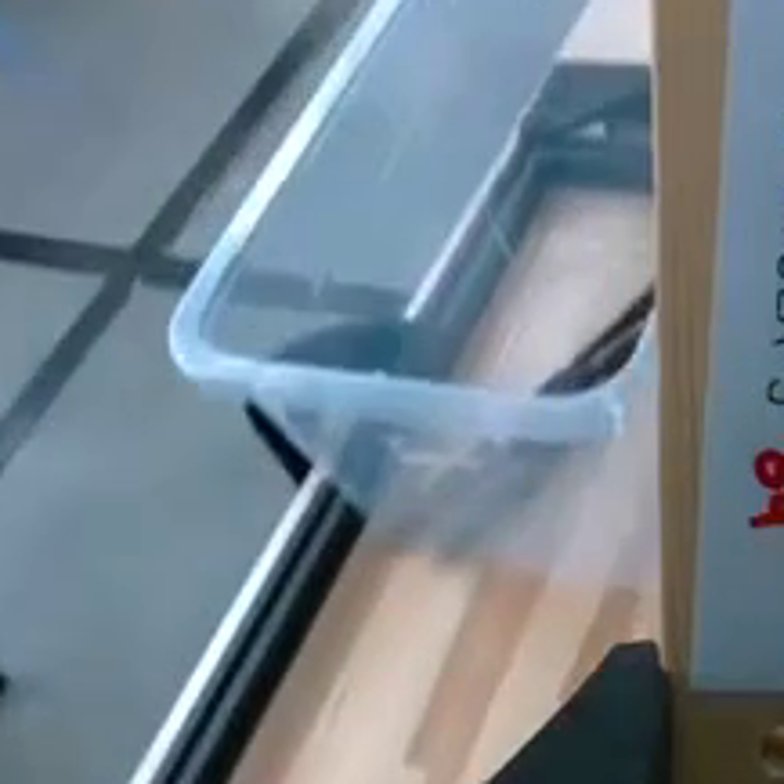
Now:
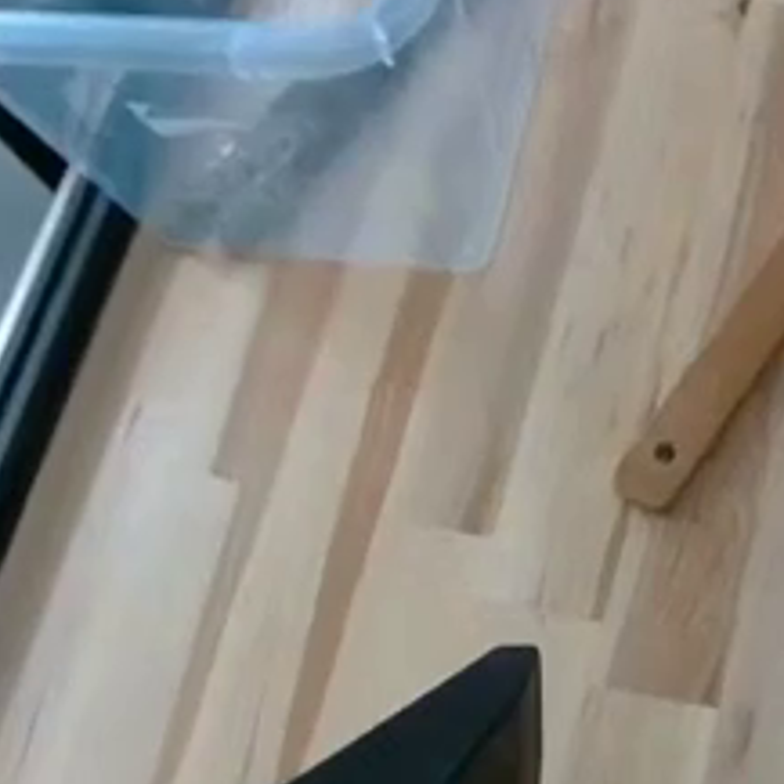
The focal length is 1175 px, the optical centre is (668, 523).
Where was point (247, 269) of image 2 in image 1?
[458, 571]
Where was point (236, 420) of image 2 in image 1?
[431, 713]
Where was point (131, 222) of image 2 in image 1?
[360, 521]
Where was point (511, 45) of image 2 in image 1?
hidden
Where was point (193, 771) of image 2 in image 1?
out of view
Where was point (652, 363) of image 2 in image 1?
out of view
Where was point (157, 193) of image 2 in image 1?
[387, 500]
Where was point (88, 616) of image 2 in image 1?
out of view
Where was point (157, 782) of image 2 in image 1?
out of view
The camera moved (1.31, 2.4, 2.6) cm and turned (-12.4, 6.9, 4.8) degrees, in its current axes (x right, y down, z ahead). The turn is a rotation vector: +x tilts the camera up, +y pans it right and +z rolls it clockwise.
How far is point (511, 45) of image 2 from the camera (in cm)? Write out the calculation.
Match in image 1: hidden, so can't triangulate
Estimated depth ≈ 48.2 cm
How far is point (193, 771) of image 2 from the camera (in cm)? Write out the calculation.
Match in image 1: out of view, so can't triangulate
Estimated depth ≈ 40.1 cm
